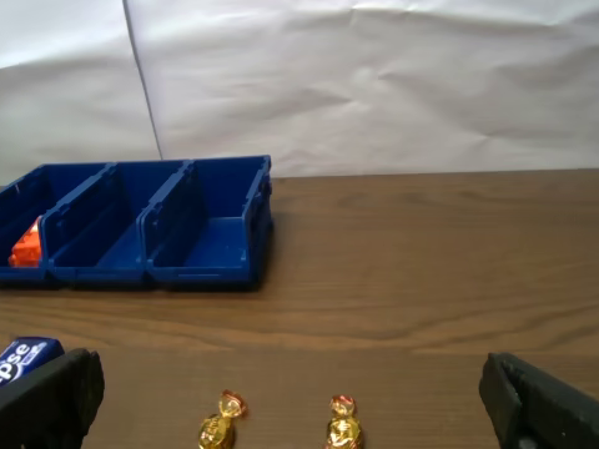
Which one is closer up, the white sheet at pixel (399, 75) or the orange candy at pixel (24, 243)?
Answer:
orange candy
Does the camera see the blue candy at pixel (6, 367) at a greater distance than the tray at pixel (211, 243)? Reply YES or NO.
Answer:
NO
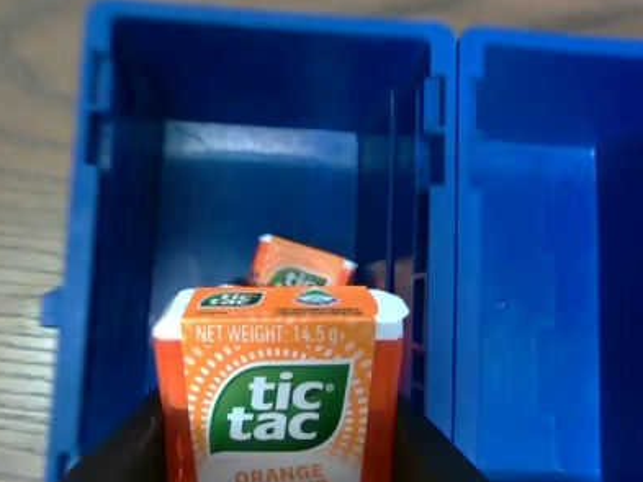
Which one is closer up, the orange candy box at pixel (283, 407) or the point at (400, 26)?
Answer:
orange candy box at pixel (283, 407)
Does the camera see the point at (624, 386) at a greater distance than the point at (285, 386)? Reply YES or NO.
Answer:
YES
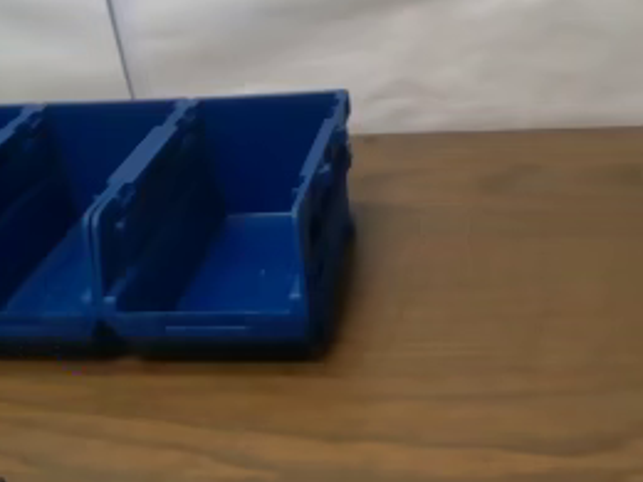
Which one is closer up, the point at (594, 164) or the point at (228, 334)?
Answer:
point at (228, 334)
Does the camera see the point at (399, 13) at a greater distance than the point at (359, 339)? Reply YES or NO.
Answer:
YES
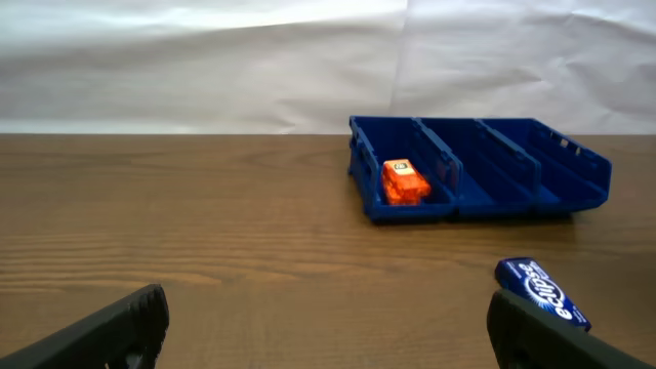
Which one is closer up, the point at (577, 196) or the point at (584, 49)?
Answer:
point at (577, 196)
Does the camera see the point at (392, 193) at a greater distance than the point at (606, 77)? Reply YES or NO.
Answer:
NO
